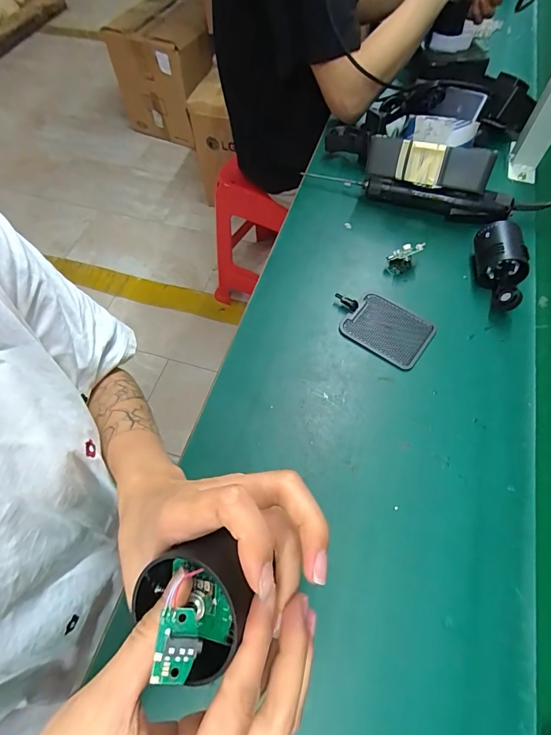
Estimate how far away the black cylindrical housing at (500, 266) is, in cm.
48.3
